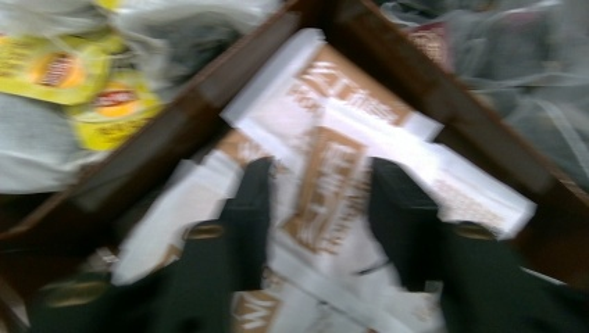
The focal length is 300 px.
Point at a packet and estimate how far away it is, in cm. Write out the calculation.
Pixel: (107, 120)
Endpoints: (77, 138), (147, 84)
Size in pixels = √((147 − 77)² + (138 − 84)²) = 88 px
Physical size ≈ 3.0 cm
Distance = focal length × physical size / size in pixels = 300 × 3.0 / 88 = 10.2 cm
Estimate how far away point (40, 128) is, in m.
0.091
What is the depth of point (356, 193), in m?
0.098
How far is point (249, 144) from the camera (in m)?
0.115
